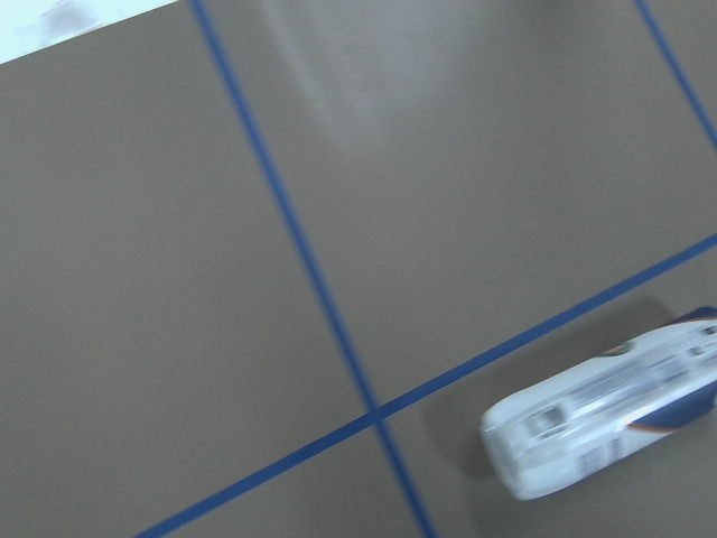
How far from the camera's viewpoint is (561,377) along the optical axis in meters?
0.396

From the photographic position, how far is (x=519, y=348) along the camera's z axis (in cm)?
45.1

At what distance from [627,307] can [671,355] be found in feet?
0.291

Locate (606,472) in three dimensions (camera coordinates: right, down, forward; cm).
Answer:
(21.1, 17.1, 44.2)

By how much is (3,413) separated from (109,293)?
120 mm

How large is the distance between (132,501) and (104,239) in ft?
0.690

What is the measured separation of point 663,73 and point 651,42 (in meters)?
0.034

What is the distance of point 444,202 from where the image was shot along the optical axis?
1.517 ft

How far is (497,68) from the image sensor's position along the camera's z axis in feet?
1.593

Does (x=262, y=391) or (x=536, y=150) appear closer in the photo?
(x=262, y=391)

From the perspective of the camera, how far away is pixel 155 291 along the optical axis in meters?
0.428

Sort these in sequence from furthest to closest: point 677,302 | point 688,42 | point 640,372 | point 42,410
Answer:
point 688,42 → point 677,302 → point 42,410 → point 640,372

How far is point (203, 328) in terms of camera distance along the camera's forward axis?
16.83 inches

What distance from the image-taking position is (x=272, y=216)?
446 millimetres

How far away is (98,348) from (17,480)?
0.115m

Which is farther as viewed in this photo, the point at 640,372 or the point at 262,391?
the point at 262,391

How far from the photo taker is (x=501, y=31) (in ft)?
1.611

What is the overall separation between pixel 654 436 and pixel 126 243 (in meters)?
0.441

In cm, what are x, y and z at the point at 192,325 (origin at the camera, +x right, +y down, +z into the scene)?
(-13.7, 4.5, 42.7)

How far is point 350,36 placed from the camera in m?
0.476

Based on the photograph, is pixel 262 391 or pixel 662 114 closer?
pixel 262 391

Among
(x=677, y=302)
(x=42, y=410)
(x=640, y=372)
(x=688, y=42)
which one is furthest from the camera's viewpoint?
(x=688, y=42)

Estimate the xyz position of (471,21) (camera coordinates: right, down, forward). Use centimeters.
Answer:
(10.6, -23.5, 49.0)
